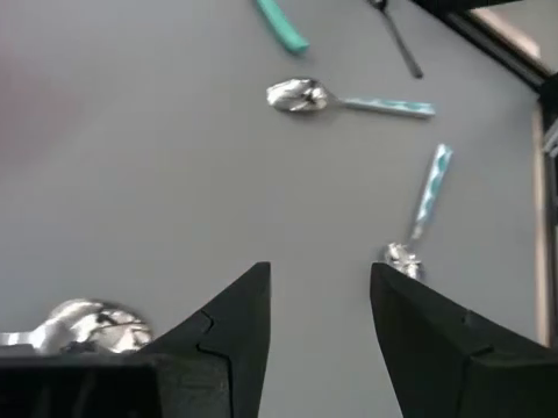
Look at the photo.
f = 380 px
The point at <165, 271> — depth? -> around 24 cm
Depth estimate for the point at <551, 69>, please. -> around 58 cm
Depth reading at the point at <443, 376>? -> around 7 cm
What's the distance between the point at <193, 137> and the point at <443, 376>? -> around 26 cm
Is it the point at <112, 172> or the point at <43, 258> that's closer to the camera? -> the point at <43, 258>
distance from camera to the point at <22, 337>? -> around 20 cm
